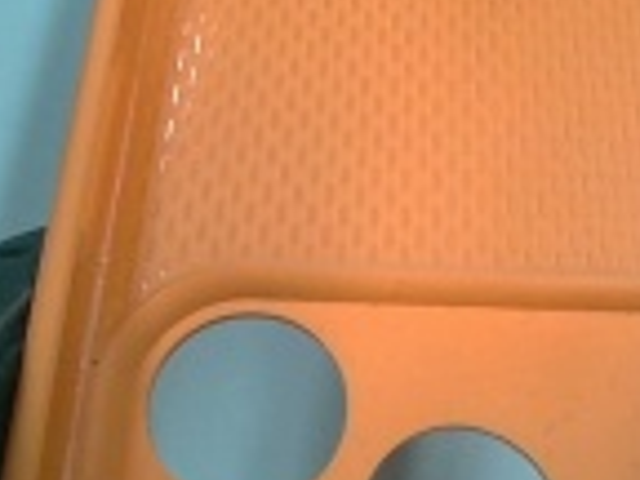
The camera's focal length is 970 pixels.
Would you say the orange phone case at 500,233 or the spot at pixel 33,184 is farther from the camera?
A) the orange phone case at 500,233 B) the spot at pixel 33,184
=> B)
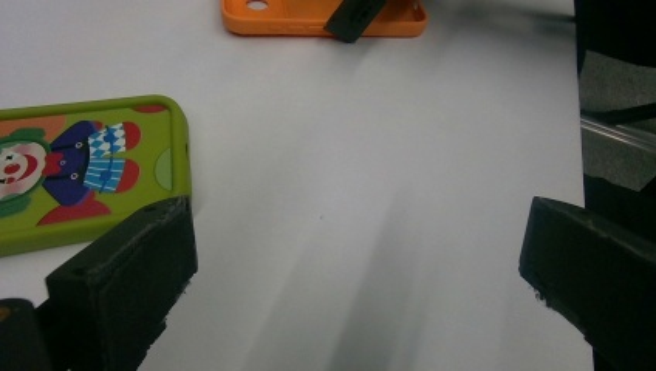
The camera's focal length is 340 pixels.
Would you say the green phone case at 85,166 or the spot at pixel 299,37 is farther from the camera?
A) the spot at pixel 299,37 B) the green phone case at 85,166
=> A)
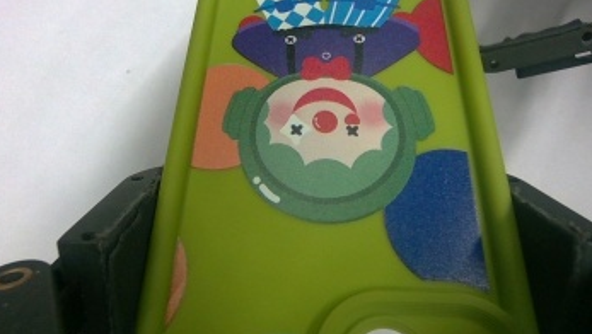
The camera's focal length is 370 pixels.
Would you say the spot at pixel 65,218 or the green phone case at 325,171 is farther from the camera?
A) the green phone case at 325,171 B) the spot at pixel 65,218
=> B)
